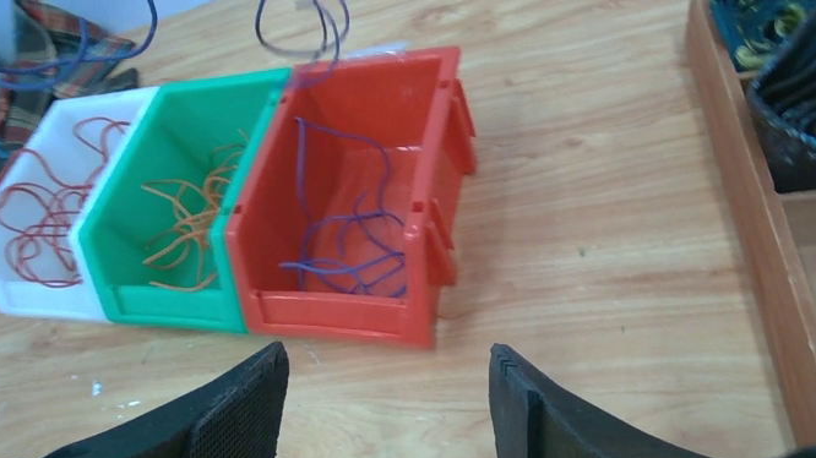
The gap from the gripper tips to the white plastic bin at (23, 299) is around 0.39m.
